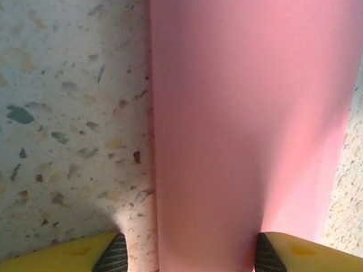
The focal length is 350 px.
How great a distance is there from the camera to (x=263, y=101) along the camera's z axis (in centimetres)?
9.9

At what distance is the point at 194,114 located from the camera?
3.43 inches

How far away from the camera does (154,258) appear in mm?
105

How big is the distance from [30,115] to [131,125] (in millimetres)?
23

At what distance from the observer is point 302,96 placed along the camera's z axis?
112 mm

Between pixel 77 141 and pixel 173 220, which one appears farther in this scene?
pixel 173 220

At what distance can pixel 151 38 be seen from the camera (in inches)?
2.96

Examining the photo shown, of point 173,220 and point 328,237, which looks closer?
point 173,220

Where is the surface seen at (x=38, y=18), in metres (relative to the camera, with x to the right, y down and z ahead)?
(-0.025, -0.021, 0.061)

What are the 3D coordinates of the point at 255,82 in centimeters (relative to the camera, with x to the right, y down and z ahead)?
(2.0, -1.5, 9.4)

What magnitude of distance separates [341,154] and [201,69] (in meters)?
0.09

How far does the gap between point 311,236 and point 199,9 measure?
121mm

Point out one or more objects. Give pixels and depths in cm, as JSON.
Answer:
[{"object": "sheet", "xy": [257, 84], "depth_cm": 9.5}]

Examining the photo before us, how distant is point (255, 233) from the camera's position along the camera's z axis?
11.7cm

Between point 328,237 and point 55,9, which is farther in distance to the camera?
point 328,237

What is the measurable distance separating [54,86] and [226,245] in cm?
7.2

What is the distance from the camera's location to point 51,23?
6.3cm

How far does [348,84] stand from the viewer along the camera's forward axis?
5.04 inches
